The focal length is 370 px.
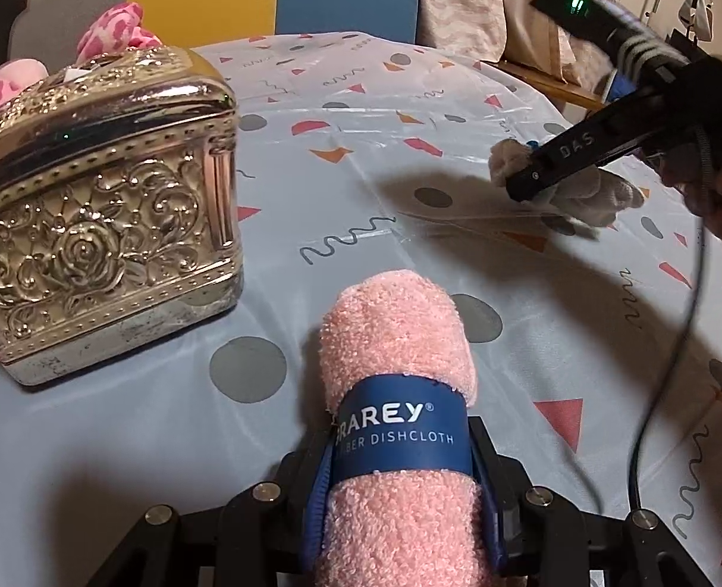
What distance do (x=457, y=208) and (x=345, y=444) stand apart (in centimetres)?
19.2

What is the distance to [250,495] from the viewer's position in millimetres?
71

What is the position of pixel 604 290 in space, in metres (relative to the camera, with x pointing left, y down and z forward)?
(-0.153, -0.005, 0.194)

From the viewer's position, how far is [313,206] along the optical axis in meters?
0.219

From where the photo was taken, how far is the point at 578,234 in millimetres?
241

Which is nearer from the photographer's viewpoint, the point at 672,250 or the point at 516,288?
the point at 516,288

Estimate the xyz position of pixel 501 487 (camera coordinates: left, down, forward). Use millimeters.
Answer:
(-32, 44, 70)

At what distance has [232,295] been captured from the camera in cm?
14.7

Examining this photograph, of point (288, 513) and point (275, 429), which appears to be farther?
point (275, 429)

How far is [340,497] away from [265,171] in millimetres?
226

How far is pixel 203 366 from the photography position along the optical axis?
0.132 metres

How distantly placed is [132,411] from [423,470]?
0.353 feet

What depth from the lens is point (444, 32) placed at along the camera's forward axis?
0.807 metres

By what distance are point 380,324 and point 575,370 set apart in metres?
0.103

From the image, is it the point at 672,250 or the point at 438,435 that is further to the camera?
the point at 672,250

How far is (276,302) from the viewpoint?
0.160 meters

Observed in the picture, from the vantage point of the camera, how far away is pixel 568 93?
2.534ft

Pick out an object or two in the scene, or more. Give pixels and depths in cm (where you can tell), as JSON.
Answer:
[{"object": "silver box", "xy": [93, 211]}, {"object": "pink dishcloth", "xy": [402, 449], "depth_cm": 8.0}]
